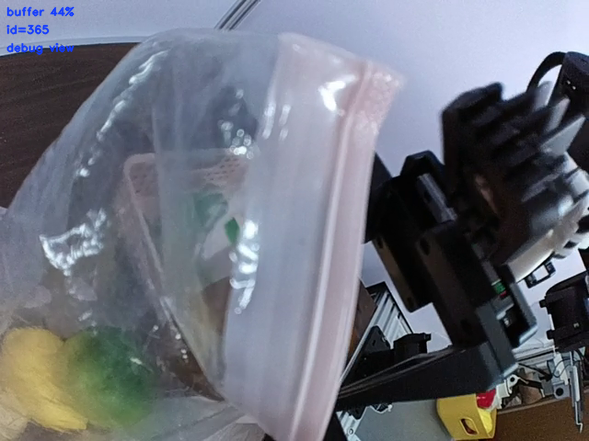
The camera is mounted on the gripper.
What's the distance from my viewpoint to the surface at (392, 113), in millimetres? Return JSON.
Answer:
{"estimate_mm": 538}
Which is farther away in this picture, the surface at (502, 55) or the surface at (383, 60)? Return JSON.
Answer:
{"estimate": "surface at (383, 60)"}
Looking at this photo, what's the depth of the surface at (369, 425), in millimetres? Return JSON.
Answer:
{"estimate_mm": 480}
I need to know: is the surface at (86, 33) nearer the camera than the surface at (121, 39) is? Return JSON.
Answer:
{"estimate": true}
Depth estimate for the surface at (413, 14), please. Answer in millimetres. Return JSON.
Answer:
{"estimate_mm": 440}
